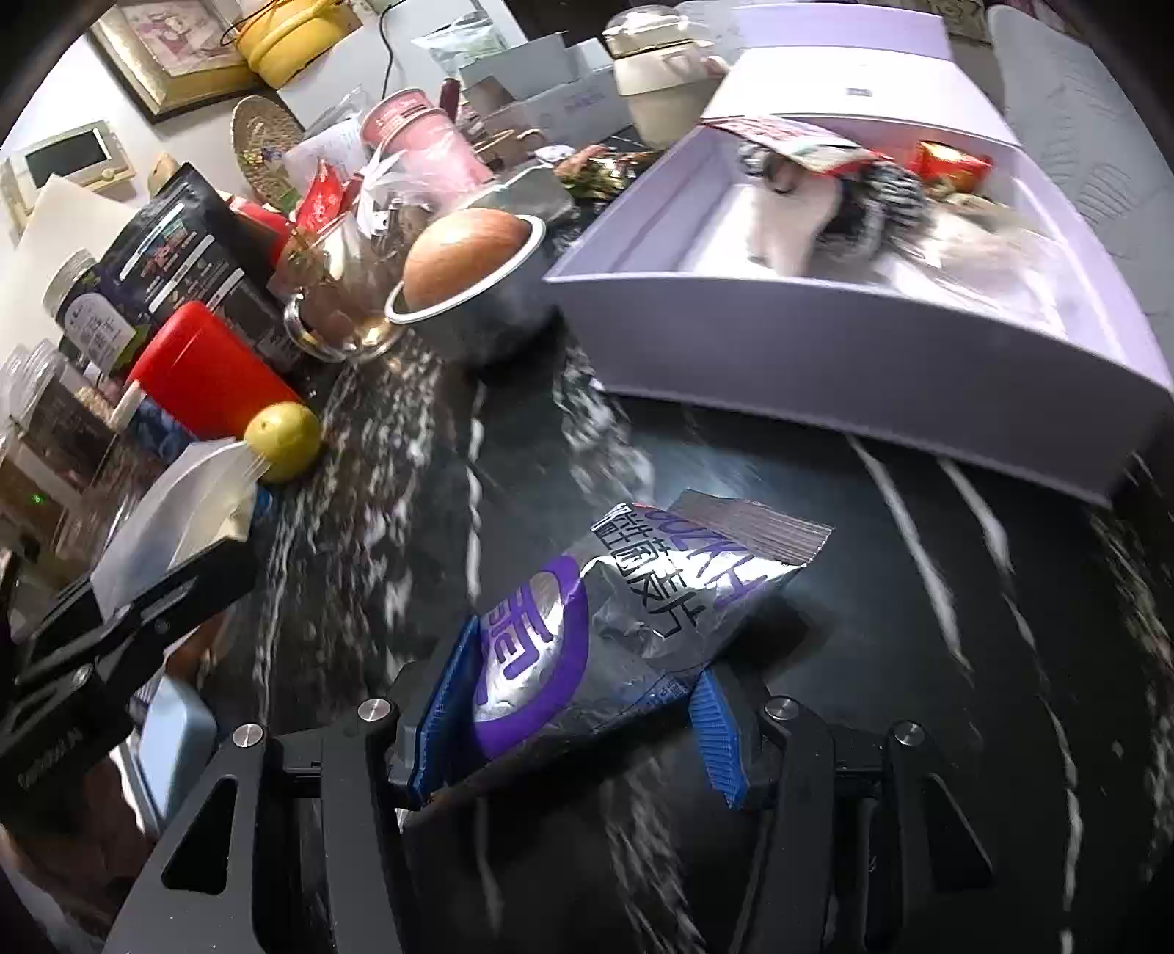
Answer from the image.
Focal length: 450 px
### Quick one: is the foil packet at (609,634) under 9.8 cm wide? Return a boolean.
True

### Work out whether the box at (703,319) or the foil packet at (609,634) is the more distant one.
box

